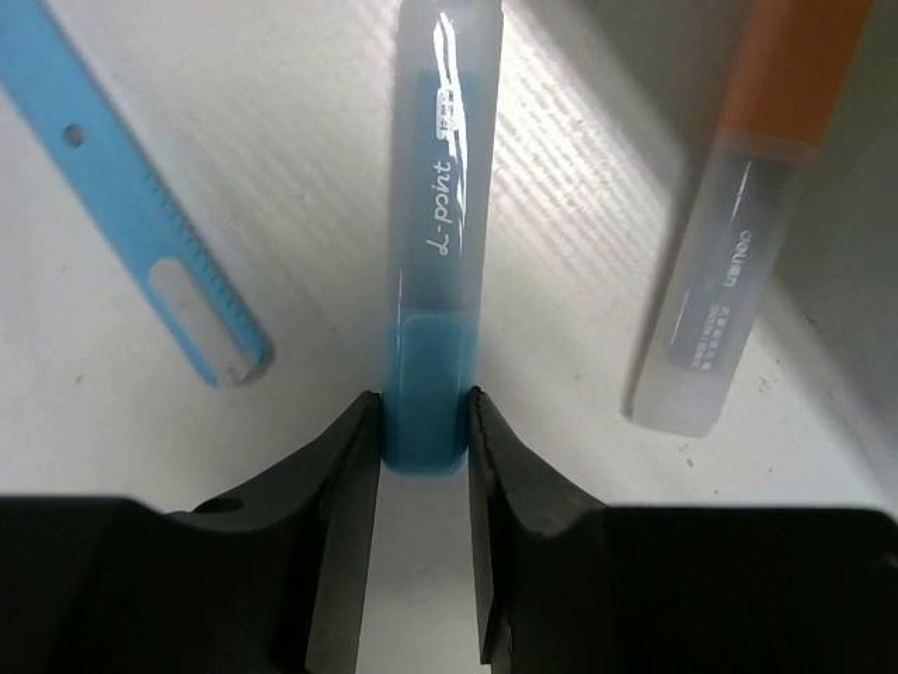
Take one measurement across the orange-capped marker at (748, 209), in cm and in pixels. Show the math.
True size ≈ 2.1 cm
Edges: (699, 191), (783, 223)
Size in pixels = √((783 - 699)² + (223 - 191)²) = 90 px
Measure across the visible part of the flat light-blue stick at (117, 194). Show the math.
True size ≈ 1.9 cm
Edges: (89, 214), (156, 169)
Size in pixels = √((156 - 89)² + (214 - 169)²) = 81 px
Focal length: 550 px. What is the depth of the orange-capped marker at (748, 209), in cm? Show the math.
Distance from the camera = focal length · true size / size in pixels = 550 · 2.1 / 90 = 12.8 cm
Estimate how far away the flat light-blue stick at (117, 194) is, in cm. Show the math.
Distance from the camera = focal length · true size / size in pixels = 550 · 1.9 / 81 = 12.9 cm
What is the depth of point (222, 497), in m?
0.080
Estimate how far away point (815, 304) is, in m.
0.151
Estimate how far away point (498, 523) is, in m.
0.067
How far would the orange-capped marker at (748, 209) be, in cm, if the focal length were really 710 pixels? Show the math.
Distance from the camera = focal length · true size / size in pixels = 710 · 2.1 / 90 = 16.6 cm
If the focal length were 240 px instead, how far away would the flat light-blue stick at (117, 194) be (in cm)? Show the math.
Distance from the camera = focal length · true size / size in pixels = 240 · 1.9 / 81 = 5.6 cm
